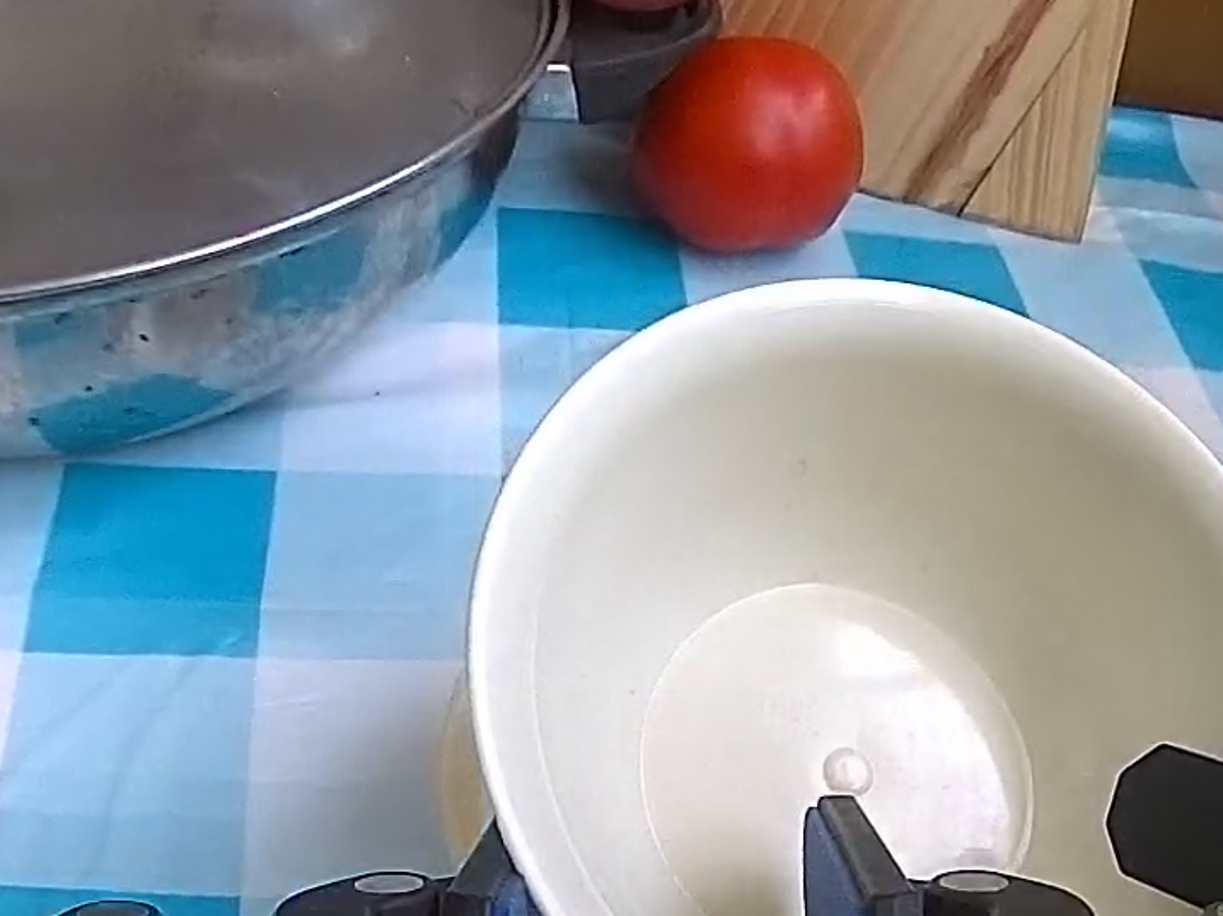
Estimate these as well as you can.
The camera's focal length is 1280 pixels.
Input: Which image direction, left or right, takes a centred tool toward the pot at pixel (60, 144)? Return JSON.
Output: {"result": "left"}
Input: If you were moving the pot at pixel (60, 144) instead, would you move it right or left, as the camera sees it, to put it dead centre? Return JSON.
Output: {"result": "right"}
